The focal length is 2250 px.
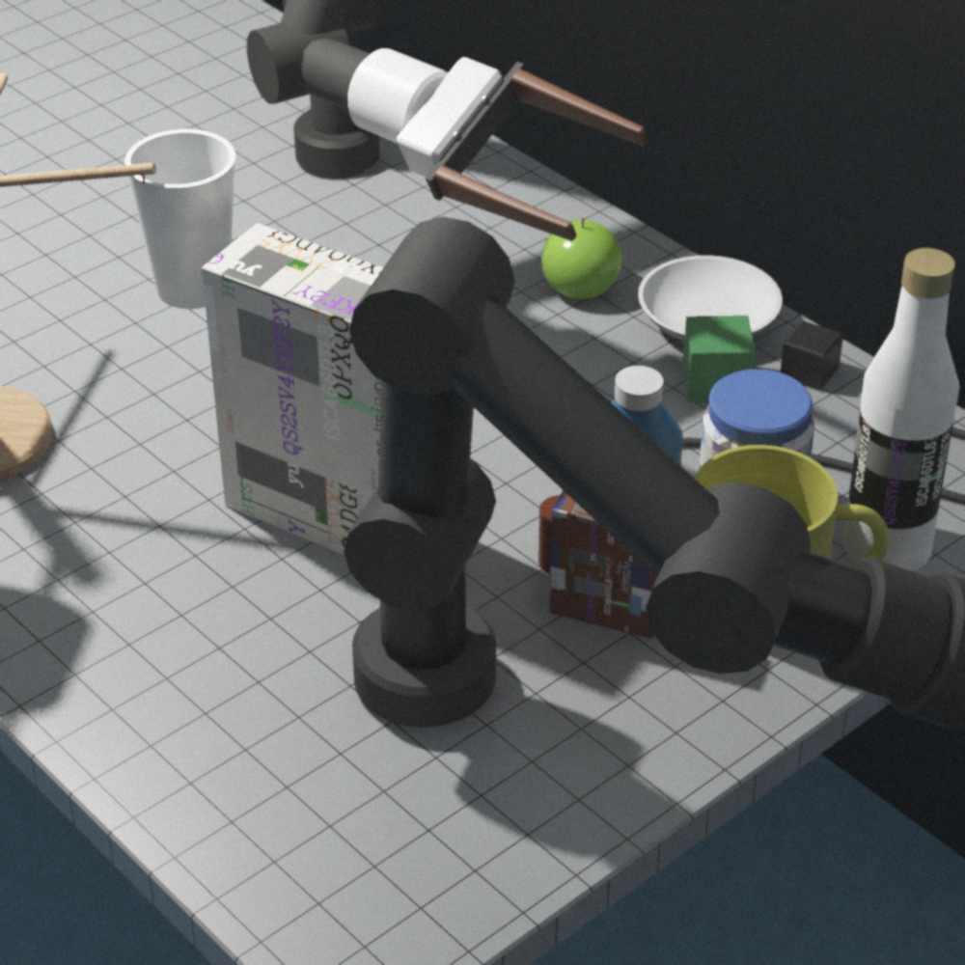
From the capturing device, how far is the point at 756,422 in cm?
147.7

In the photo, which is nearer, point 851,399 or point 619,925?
point 851,399

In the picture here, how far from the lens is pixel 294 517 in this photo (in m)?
1.526

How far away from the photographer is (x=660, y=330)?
1.719m

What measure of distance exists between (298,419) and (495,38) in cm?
96.4

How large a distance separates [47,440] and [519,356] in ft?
1.716

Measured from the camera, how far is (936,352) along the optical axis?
1.406 m

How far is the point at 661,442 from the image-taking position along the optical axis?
143.7 centimetres

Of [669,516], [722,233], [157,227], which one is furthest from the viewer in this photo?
[722,233]

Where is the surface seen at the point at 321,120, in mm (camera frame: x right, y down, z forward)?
(-133, -301, 1867)

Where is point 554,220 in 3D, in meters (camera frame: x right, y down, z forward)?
(0.047, -0.172, 1.479)

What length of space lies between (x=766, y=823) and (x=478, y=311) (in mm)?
1271

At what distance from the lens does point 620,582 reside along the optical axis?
1436mm

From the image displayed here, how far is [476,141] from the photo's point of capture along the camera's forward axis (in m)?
1.544

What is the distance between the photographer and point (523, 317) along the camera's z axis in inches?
68.23

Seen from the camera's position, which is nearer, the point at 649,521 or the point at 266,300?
the point at 649,521

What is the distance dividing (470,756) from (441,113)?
17.72 inches

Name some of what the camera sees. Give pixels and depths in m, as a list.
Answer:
- bottle (907,420): 1.422 m
- cup (183,208): 1.457 m
